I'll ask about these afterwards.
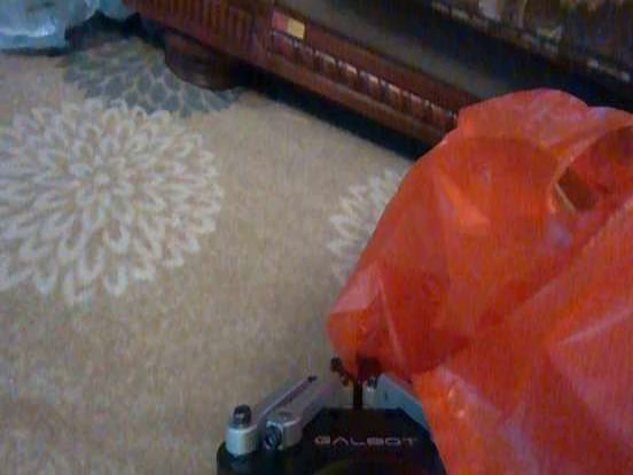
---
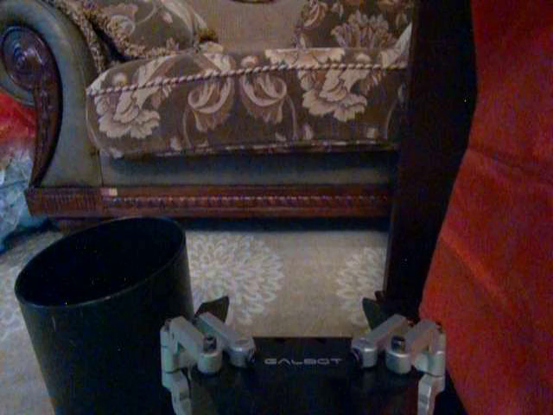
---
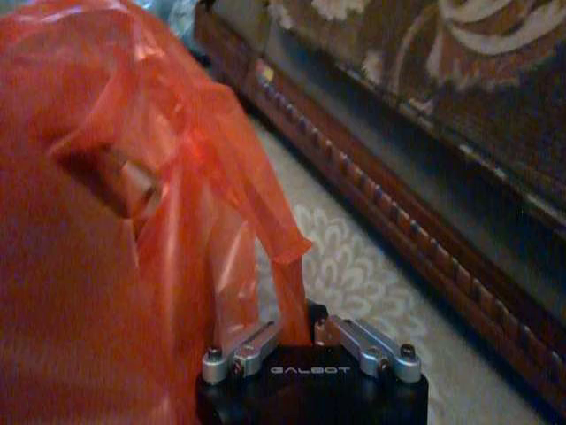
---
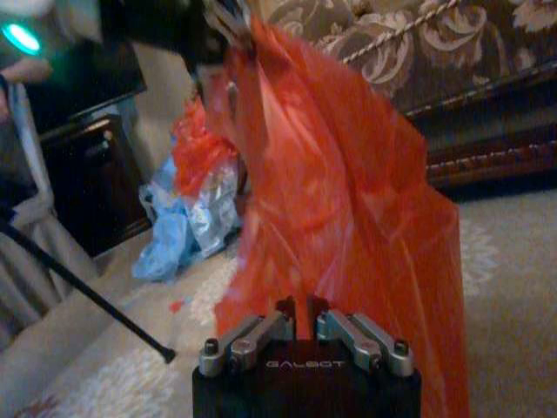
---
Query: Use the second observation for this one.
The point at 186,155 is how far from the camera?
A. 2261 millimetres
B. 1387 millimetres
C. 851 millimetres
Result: C. 851 millimetres
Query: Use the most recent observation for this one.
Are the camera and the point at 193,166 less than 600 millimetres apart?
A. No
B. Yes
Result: A. No
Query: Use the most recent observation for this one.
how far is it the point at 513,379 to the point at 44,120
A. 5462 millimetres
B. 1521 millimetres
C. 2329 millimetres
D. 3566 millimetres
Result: C. 2329 millimetres
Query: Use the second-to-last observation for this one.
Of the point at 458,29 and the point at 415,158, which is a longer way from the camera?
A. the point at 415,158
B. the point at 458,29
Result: A. the point at 415,158
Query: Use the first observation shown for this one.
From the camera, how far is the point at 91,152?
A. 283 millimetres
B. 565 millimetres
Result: B. 565 millimetres
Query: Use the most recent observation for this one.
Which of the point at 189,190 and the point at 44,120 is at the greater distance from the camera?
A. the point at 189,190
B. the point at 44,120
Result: B. the point at 44,120
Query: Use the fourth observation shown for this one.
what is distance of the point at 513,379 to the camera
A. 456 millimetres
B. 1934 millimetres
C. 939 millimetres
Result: A. 456 millimetres
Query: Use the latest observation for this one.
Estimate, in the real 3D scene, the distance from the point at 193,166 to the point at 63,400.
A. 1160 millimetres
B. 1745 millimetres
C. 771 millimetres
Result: C. 771 millimetres
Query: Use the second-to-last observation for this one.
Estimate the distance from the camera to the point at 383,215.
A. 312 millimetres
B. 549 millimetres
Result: B. 549 millimetres
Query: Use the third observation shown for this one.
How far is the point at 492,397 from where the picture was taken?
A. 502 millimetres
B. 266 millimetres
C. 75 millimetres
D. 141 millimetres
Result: A. 502 millimetres
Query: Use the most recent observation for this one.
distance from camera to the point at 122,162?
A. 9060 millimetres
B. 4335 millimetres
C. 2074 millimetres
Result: C. 2074 millimetres
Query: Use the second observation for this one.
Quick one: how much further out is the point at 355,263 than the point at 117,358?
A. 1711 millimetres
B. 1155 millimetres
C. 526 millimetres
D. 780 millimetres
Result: C. 526 millimetres
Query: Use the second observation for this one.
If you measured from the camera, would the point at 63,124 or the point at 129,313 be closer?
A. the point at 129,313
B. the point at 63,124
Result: A. the point at 129,313
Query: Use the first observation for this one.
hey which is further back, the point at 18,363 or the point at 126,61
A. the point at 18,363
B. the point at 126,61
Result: B. the point at 126,61
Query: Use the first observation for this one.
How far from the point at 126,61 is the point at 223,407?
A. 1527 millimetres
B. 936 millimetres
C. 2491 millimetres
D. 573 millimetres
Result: D. 573 millimetres
